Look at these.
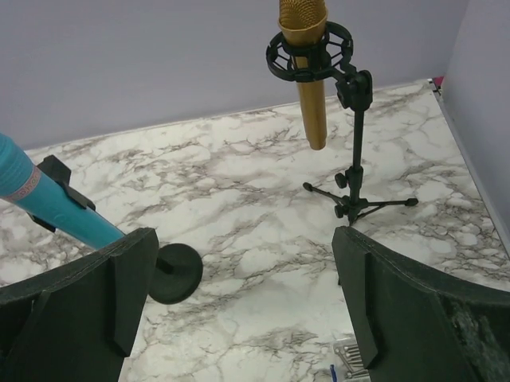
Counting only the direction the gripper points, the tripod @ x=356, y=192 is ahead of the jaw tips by 206mm.
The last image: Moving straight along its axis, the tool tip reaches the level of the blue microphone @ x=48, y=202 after 85mm.
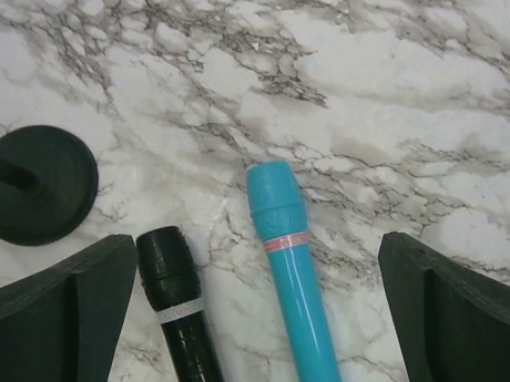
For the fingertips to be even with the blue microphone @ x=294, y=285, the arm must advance 75mm.
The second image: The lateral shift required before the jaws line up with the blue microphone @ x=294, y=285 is 22mm to the right.
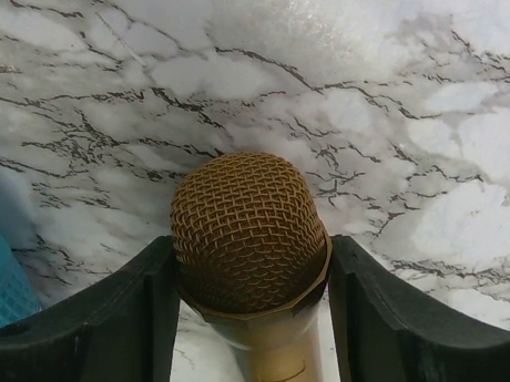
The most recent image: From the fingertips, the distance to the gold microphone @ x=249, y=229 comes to 36mm.
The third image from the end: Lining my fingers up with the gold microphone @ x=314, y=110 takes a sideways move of 82mm to the right.
